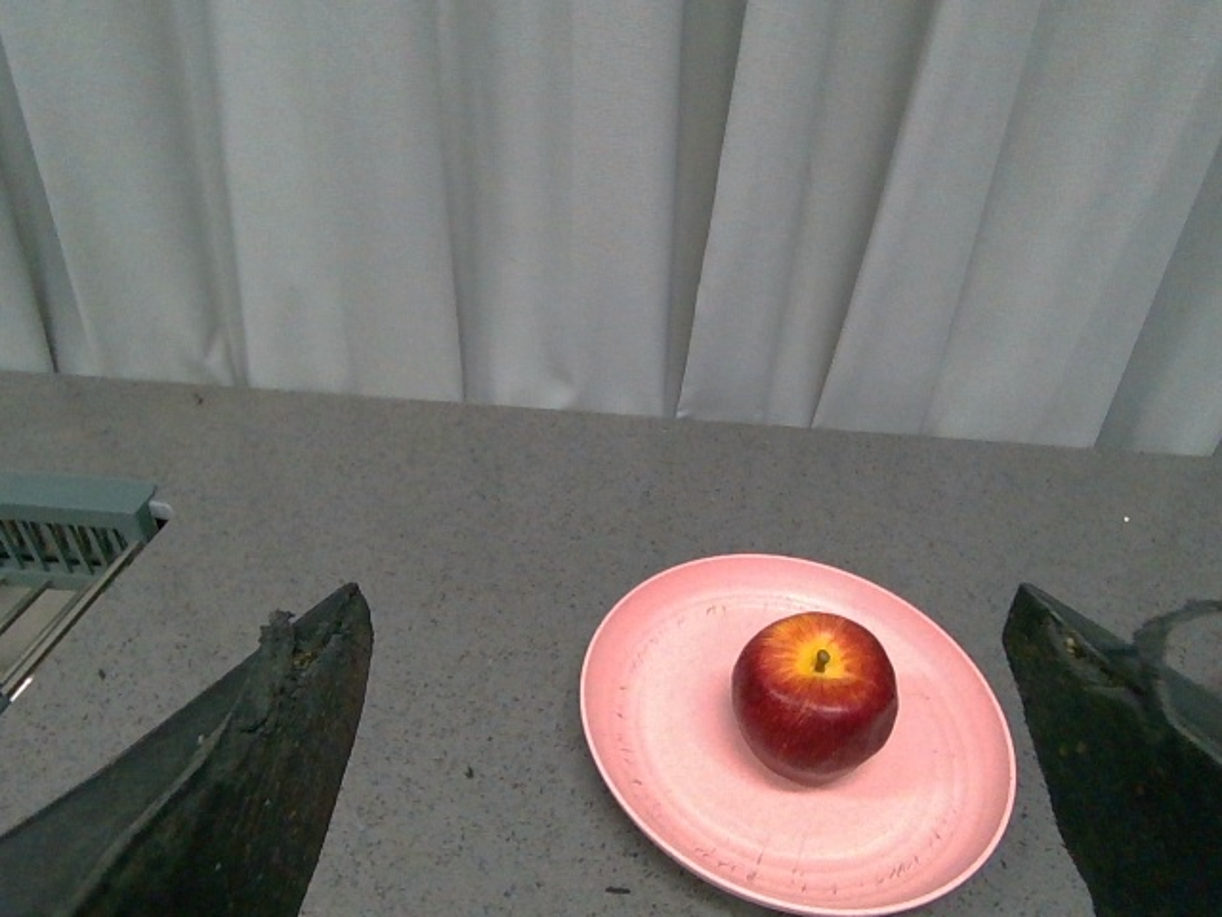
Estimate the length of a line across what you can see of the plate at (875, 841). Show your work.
Real size ≈ 22.3 cm
Edge pixels: (594, 634), (999, 837)
Size in the image = √((999 - 594)² + (837 - 634)²) = 453 px
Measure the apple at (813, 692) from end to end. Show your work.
Real size ≈ 7.6 cm
Edge pixels: (778, 621), (851, 768)
Size in the image = √((851 - 778)² + (768 - 621)²) = 164 px
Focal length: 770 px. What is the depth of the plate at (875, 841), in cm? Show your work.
Distance from the camera = focal length × real size / size in the image = 770 × 22.3 / 453 = 37.9 cm
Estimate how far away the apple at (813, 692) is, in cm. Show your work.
Distance from the camera = focal length × real size / size in the image = 770 × 7.6 / 164 = 35.7 cm
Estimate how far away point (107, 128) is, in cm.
60.4
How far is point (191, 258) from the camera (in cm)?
67.6
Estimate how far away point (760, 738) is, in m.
0.368
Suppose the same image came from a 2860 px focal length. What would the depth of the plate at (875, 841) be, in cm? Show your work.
Distance from the camera = focal length × real size / size in the image = 2860 × 22.3 / 453 = 140.8 cm
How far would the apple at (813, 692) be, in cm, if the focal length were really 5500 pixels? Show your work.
Distance from the camera = focal length × real size / size in the image = 5500 × 7.6 / 164 = 254.9 cm
